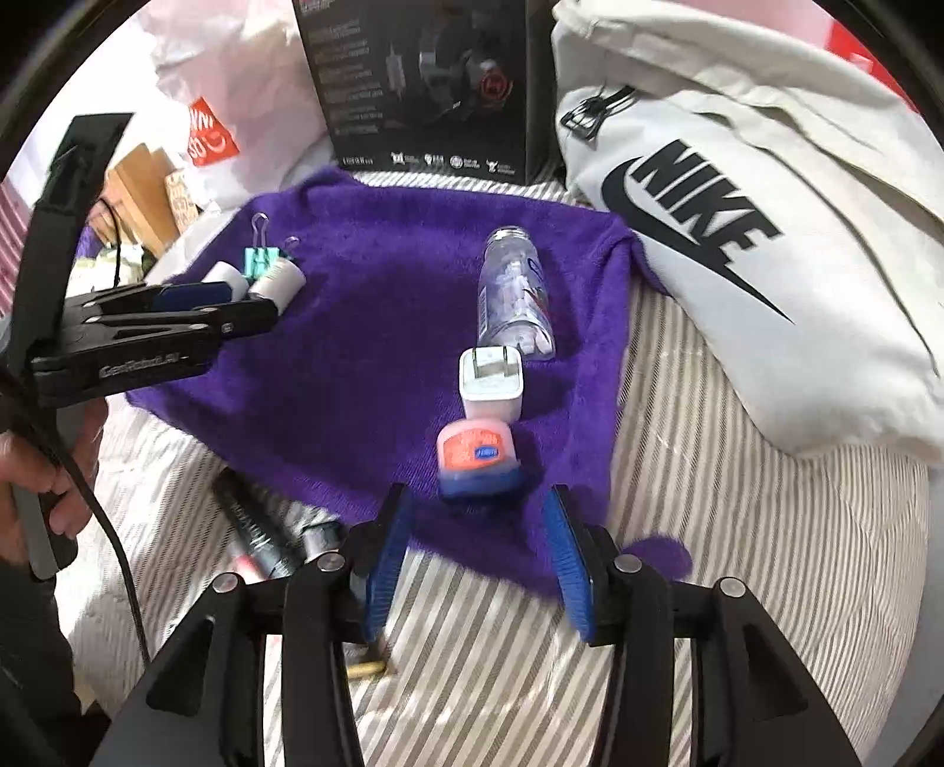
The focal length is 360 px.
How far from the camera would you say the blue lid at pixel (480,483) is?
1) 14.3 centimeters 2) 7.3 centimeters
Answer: 1
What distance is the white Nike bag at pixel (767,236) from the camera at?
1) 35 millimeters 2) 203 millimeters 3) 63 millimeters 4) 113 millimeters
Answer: 4
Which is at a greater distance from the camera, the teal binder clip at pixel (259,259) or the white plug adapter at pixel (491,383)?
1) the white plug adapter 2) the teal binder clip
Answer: 2
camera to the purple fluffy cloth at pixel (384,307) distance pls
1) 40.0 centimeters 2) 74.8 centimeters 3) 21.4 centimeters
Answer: 3
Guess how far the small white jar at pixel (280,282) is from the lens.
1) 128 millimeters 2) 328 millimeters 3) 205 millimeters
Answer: 3
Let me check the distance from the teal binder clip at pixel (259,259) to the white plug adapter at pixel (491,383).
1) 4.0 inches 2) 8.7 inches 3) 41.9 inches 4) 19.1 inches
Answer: 2
